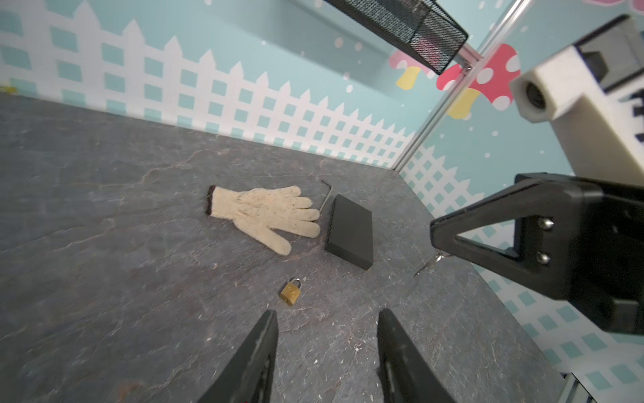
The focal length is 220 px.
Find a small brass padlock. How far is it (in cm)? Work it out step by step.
Pixel: (291, 291)
Edge pixels: (284, 301), (300, 279)
Size in the image = √((300 − 284)² + (301 − 279)²) = 27 px
Physical size ≈ 4.5 cm
Depth = focal length × physical size ÷ size in the image = 220 × 4.5 ÷ 27 = 36.7 cm
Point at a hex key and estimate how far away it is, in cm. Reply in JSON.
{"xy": [327, 197], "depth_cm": 56.9}
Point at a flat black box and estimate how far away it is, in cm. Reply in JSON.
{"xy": [350, 232], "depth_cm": 48.2}
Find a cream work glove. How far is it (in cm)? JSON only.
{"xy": [268, 212], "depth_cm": 43.9}
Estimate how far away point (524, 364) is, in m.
0.490
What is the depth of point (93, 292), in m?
0.248
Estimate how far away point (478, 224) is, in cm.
15.3
